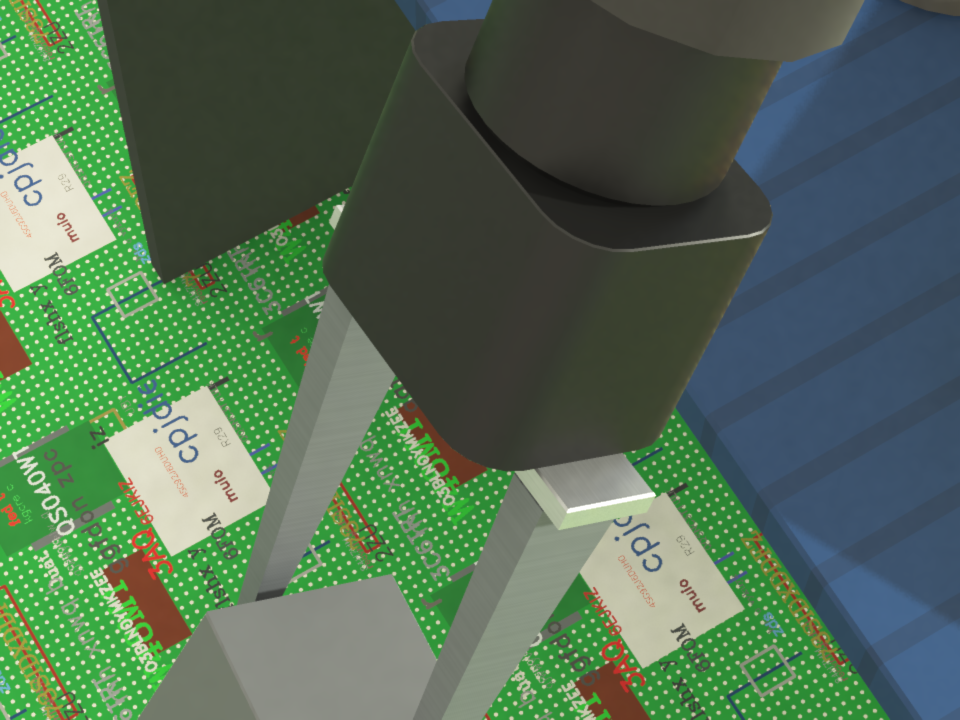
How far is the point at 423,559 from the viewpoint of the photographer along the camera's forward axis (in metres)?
2.051

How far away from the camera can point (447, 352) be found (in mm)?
561

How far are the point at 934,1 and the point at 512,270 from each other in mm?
662

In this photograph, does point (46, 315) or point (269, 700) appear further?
point (46, 315)

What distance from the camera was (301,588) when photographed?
2.041 metres

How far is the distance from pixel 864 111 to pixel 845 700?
3.056 ft

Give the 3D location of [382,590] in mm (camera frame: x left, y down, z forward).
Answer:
(24, 56, 679)

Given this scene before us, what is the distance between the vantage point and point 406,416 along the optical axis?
2098 millimetres

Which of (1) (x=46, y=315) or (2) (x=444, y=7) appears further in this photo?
(1) (x=46, y=315)

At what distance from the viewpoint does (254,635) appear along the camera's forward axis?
25.73 inches

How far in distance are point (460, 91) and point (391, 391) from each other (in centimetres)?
155.6

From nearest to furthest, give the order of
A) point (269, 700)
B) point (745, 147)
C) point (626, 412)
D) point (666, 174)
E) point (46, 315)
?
1. point (666, 174)
2. point (626, 412)
3. point (269, 700)
4. point (745, 147)
5. point (46, 315)

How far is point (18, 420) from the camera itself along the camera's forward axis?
2.092 metres

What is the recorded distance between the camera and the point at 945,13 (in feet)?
3.836

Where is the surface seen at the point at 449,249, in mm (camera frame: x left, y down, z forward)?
(6, -22, 556)

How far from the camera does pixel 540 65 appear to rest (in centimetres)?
52.8

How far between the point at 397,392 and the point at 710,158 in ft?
5.155

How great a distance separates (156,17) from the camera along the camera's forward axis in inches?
71.46

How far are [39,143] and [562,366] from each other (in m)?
1.689

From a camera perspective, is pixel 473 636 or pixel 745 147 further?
pixel 745 147

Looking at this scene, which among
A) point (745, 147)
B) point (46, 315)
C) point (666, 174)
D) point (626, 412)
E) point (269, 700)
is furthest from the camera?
point (46, 315)

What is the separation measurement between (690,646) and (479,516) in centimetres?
18.3

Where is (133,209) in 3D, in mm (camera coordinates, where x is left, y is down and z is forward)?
(269, -117, 2167)
